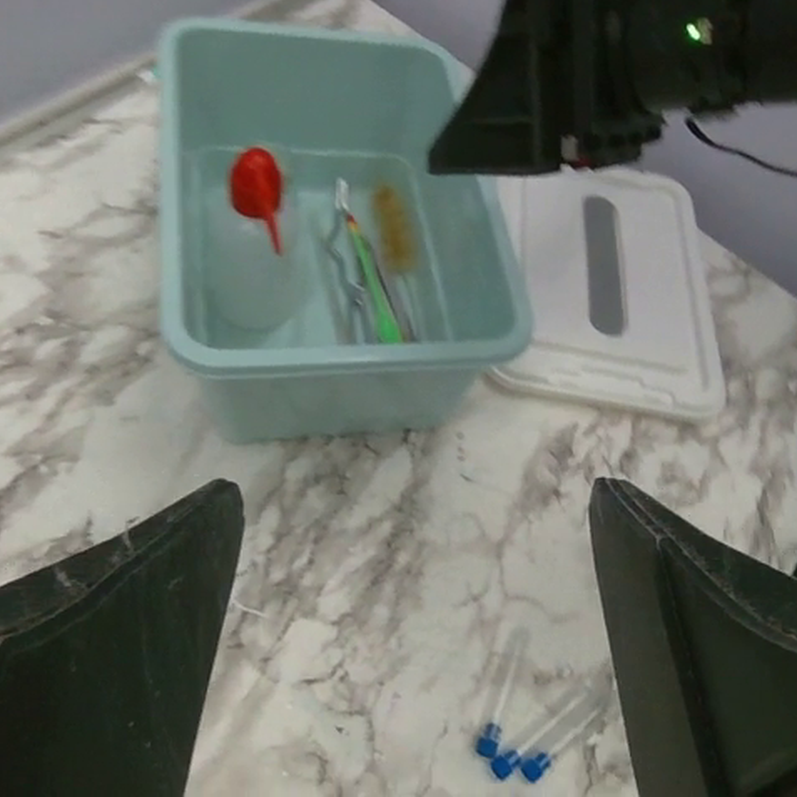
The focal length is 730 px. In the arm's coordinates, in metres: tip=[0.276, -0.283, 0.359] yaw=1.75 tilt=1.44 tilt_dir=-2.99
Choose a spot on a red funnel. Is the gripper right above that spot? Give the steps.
Red funnel: at (253, 182)
Where the gripper would land: (310, 733)
Gap right in the image ≈ -0.074 m
Gap up in the image ≈ 0.290 m
Image right, in the arm's axes = (cos(yaw), sin(yaw)) = (cos(1.75), sin(1.75)) = (-0.178, 0.984)
Image up, in the arm's axes = (-sin(yaw), cos(yaw)) = (-0.984, -0.178)
Move = gap right * image right + gap up * image up = -0.074 * (-0.178, 0.984) + 0.290 * (-0.984, -0.178) = (-0.272, -0.124) m
New position = tip + move = (0.276, -0.283) + (-0.272, -0.124) = (0.004, -0.407) m
Distance to move = sqrt((-0.272)^2 + (-0.124)^2) = 0.299 m
Lined up (within 0.02 m)? 0.299 >= 0.02, so no
